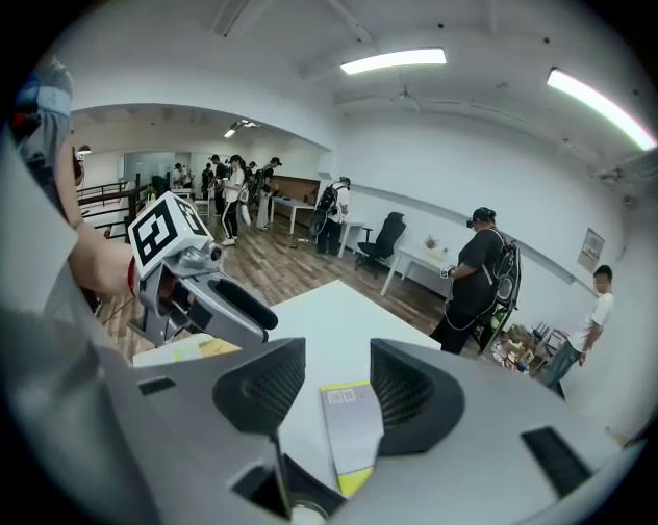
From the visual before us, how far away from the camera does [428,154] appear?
2.002m

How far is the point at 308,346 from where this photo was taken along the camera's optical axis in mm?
463

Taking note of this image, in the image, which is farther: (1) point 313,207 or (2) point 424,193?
(1) point 313,207

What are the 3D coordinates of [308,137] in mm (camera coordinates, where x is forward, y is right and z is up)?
(2535, -408, 2400)

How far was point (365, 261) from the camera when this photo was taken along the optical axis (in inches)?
125.10

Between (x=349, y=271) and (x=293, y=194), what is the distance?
10.737 feet

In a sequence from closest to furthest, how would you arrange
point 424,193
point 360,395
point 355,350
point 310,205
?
point 360,395
point 355,350
point 424,193
point 310,205

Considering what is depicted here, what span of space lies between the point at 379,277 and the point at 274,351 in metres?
2.826

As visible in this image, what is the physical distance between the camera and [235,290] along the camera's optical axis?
0.643ft

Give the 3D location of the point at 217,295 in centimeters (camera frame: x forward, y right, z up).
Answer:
(13.9, -11.4, -3.4)

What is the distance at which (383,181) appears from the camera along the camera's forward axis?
265.8 centimetres

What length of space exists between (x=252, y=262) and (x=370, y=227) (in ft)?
7.601

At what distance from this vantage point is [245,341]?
0.130 metres

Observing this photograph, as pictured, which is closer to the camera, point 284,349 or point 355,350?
point 284,349

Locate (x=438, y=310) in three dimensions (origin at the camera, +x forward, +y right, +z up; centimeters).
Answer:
(210.0, 172.3, -76.0)

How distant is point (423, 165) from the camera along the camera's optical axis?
211.4 centimetres

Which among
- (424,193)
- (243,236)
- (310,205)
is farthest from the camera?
(310,205)

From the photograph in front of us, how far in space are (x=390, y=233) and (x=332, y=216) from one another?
1.073 m

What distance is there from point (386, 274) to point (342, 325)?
8.266ft

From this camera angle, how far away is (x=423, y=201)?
2.283 m

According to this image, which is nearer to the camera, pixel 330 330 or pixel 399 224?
pixel 330 330

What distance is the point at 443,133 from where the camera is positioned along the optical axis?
5.663 feet

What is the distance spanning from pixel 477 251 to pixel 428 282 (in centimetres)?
192.9
